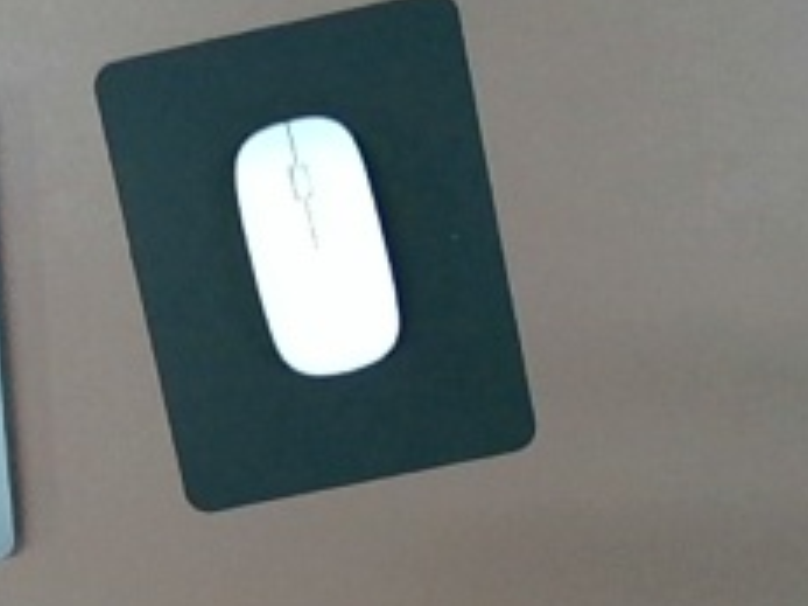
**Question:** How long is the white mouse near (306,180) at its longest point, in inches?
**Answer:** 4.4 in, roughly.

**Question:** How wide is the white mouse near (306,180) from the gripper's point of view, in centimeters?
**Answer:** Best guess: 5.7 cm.

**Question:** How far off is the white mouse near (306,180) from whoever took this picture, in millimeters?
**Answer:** Looks like 591 mm.

